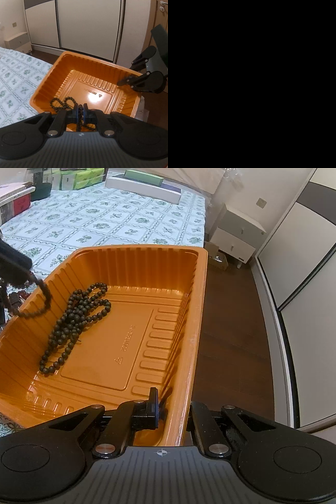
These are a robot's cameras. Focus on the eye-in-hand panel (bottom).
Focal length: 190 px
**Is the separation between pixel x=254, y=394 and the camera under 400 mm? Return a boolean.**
False

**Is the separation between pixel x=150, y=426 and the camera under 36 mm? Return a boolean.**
False

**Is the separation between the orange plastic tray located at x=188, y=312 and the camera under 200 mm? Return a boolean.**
True

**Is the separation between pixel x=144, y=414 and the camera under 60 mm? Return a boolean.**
False

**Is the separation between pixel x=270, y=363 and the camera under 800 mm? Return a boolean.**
False

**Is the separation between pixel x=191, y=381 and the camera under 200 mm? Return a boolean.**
True

